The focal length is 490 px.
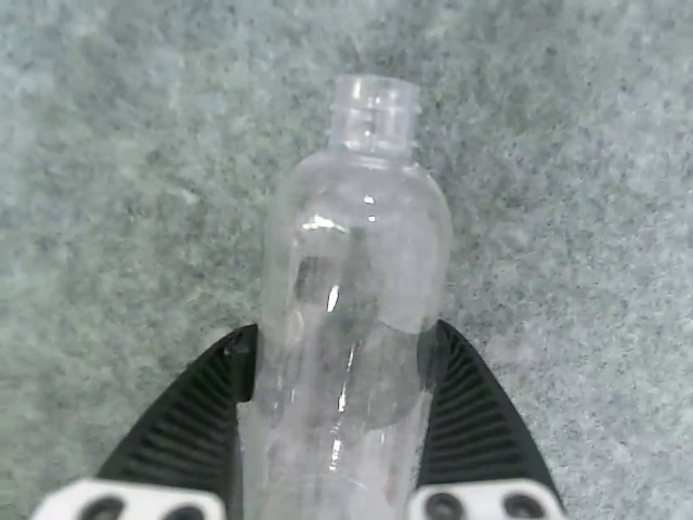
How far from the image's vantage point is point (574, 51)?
13.0 centimetres

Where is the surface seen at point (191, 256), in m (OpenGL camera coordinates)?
(-0.042, 0.001, -0.124)

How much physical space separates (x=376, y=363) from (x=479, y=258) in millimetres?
42

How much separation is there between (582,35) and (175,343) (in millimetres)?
135

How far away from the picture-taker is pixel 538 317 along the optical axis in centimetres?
14.7

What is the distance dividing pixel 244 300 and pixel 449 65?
0.081m

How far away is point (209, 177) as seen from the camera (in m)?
0.121

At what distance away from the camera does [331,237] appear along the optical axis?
4.72 inches

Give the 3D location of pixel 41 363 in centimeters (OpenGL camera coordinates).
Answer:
(-8.0, -2.6, -12.4)

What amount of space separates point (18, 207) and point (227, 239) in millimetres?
48

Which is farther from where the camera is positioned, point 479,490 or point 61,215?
point 61,215

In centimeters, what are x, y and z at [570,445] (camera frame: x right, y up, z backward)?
(7.1, -6.1, -16.1)

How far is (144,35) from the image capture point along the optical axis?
0.111m

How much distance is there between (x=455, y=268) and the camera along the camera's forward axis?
139 mm

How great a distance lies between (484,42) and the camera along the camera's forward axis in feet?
0.412

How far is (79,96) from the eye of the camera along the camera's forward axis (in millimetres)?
112

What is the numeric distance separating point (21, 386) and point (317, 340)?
0.251ft

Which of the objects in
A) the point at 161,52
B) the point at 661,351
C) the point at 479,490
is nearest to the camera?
the point at 479,490

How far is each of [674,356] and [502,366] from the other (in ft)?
0.197

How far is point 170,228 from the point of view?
122mm

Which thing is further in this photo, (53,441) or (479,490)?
(53,441)

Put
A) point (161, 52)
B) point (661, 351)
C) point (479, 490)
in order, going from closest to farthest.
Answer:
point (479, 490) → point (161, 52) → point (661, 351)
